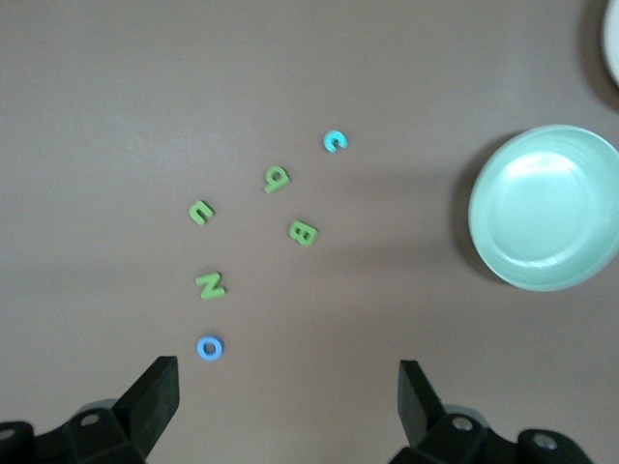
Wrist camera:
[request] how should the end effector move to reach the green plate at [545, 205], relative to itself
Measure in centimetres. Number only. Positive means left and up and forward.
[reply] [-30.2, 7.4, 31.2]
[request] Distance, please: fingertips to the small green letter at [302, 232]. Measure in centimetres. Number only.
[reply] 31.0
